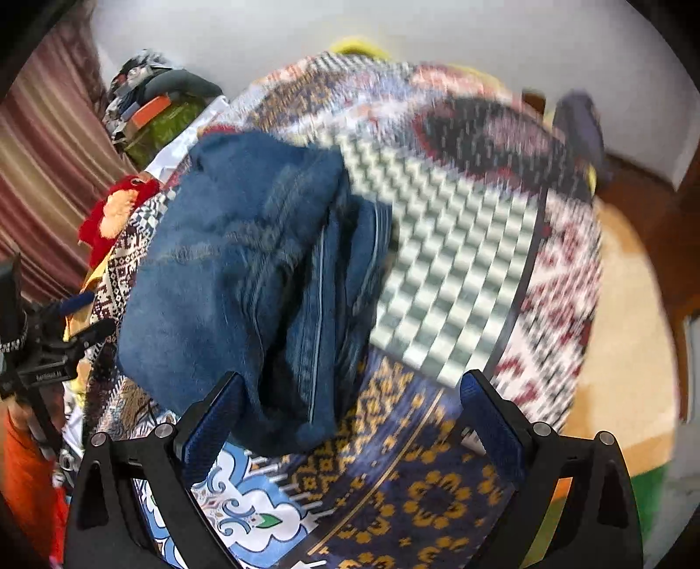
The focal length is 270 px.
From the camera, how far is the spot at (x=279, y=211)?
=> roughly 16.1 cm
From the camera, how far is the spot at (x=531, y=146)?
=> roughly 24.5 cm
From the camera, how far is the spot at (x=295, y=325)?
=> roughly 16.5 cm
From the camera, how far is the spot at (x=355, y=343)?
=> roughly 18.7 cm
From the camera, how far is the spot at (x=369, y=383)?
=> roughly 18.9 cm
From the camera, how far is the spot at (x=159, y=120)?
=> roughly 95.4 cm
